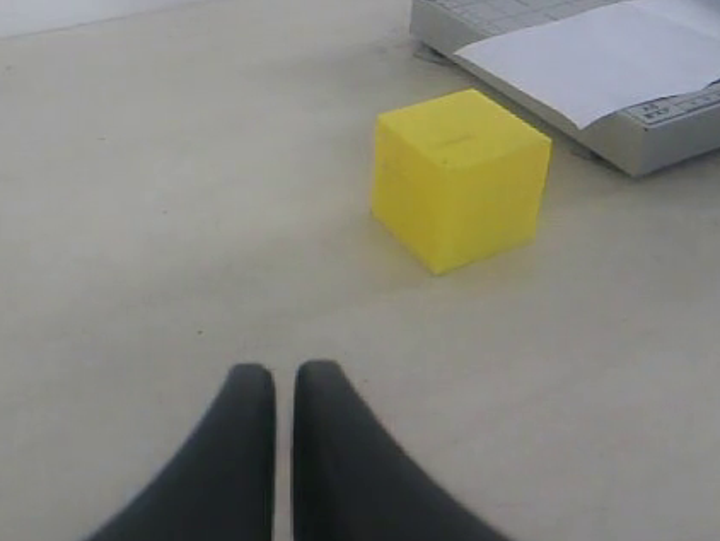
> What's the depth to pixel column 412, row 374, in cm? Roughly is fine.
36 cm, roughly.
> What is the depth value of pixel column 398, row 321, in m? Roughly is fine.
0.38 m.
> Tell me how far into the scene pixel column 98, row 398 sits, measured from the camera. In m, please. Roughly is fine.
It's about 0.34 m away.
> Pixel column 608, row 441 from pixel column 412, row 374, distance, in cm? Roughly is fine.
Roughly 8 cm in a straight line.
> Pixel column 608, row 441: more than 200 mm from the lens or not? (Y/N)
Y
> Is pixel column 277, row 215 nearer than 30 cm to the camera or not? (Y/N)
N
